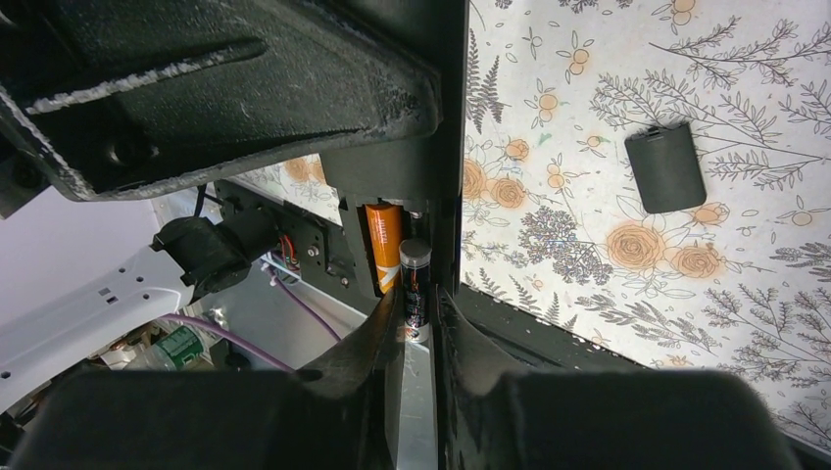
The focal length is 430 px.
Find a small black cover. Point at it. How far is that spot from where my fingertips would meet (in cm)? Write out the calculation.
Where the fingertips would meet: at (417, 292), depth ≈ 14.9 cm
Small black cover: at (661, 151), depth ≈ 27.5 cm
Forward = object depth - fingertip depth = 27.5 - 14.9 = 12.6 cm
Right of the fingertips ≈ 15.9 cm
Down from the fingertips ≈ -7.6 cm
Straight-line distance = √(forward² + right² + down²) = √(12.6² + 15.9² + (-7.6)²) = 21.7 cm
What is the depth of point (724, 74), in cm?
24.5
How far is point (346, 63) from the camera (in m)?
0.08
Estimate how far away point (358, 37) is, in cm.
7.8
